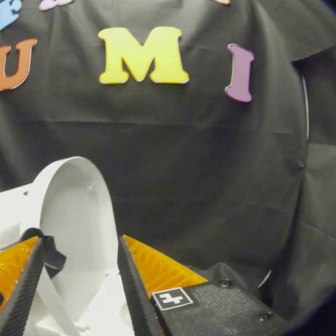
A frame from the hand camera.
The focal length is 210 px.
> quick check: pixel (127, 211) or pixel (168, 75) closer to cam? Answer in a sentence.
Of pixel (127, 211) and pixel (168, 75), the camera is closer to pixel (168, 75).
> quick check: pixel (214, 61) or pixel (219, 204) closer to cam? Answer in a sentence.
Of pixel (214, 61) and pixel (219, 204), the camera is closer to pixel (214, 61).
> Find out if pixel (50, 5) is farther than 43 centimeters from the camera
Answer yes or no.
Yes.
